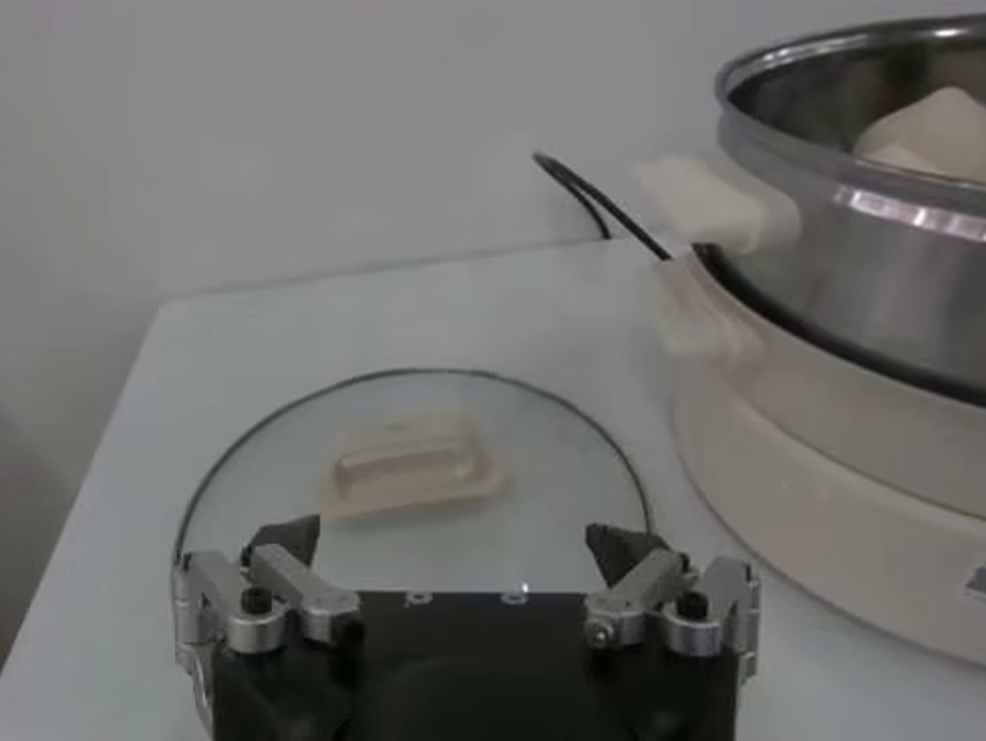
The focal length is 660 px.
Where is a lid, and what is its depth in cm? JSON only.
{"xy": [459, 474], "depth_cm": 36.7}
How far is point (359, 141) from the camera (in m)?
0.569
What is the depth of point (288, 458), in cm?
43.8
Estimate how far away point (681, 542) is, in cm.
36.1
